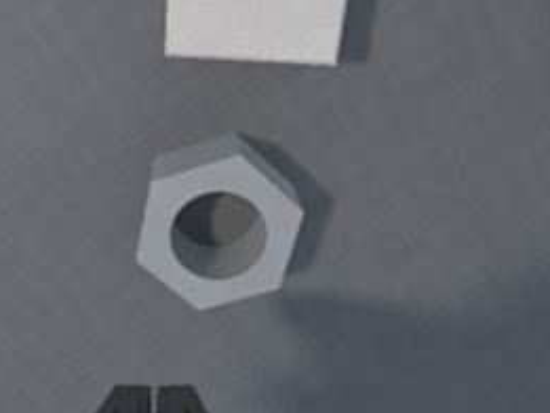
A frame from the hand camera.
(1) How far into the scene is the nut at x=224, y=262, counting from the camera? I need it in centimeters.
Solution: Around 14.6 cm
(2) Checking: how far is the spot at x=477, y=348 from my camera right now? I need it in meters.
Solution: Around 0.175 m
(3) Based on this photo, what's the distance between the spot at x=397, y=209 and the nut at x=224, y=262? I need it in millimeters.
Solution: Around 43 mm
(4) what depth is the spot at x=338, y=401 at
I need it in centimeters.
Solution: Around 17.7 cm
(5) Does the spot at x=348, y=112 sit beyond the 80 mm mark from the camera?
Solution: Yes
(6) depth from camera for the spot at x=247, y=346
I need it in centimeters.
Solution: Around 16.6 cm
